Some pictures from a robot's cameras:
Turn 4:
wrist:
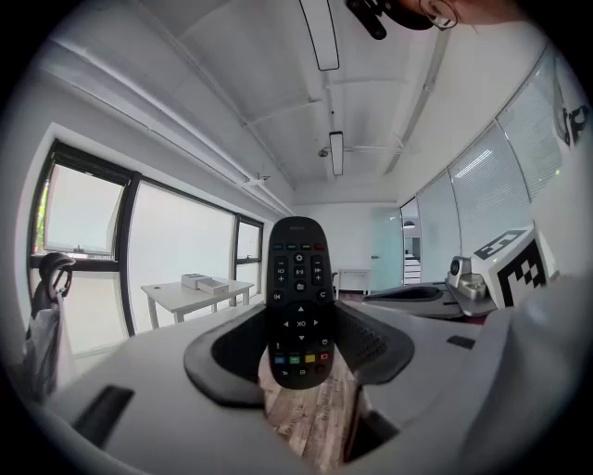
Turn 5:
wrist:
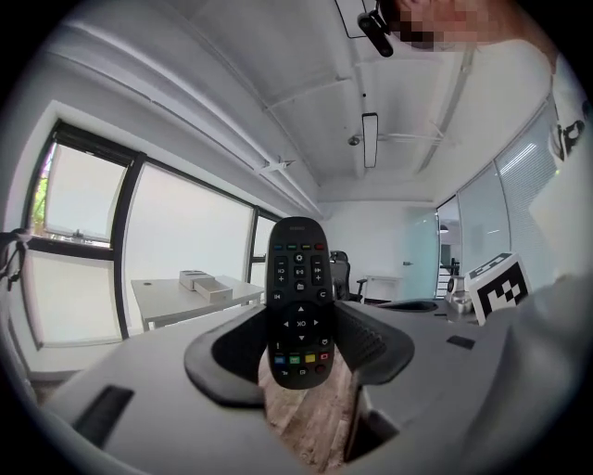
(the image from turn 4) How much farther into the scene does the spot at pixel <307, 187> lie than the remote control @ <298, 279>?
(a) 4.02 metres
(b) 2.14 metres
a
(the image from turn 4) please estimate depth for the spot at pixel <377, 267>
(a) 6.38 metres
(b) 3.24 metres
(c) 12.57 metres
b
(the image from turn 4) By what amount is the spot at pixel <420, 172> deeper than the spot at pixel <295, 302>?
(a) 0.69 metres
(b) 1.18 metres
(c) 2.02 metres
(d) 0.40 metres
c
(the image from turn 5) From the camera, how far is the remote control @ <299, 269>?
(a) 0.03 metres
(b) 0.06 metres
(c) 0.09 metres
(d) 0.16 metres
c
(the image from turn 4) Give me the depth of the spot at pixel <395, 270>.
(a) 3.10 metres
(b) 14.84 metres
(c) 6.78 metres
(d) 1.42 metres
a
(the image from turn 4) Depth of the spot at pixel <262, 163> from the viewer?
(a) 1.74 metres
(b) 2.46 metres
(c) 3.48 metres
b
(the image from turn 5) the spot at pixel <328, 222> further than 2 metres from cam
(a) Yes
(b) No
a
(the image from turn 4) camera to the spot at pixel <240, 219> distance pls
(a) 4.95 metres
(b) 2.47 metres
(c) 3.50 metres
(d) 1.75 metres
b
